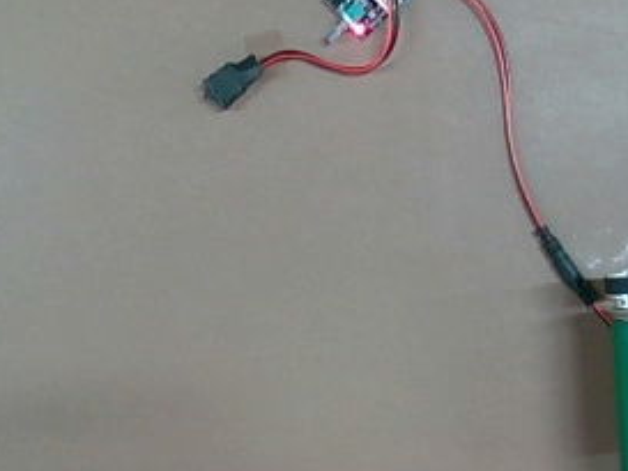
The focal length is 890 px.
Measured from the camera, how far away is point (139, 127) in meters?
0.58

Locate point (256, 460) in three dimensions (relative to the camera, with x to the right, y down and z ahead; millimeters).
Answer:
(-39, 152, 588)

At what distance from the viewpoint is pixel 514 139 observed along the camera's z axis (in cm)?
57.6

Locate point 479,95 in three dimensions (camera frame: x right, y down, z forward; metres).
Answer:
(0.104, -0.087, 0.576)

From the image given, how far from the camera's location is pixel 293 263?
0.58 m

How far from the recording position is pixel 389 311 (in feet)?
1.91

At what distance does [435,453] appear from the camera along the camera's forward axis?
1.915ft

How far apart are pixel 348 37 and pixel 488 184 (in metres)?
0.13

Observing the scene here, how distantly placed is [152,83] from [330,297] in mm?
176

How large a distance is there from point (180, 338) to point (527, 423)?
23.7 cm

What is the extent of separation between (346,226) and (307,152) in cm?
5.3

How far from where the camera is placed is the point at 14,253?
1.934ft

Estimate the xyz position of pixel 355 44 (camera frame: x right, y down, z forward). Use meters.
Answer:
(0.026, -0.117, 0.576)

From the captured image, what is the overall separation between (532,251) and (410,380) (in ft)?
0.38

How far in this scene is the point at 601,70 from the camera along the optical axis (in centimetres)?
57.3

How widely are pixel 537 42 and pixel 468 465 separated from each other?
27.6 cm

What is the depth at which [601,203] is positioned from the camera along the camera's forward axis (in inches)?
22.64

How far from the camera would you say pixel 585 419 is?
579 mm
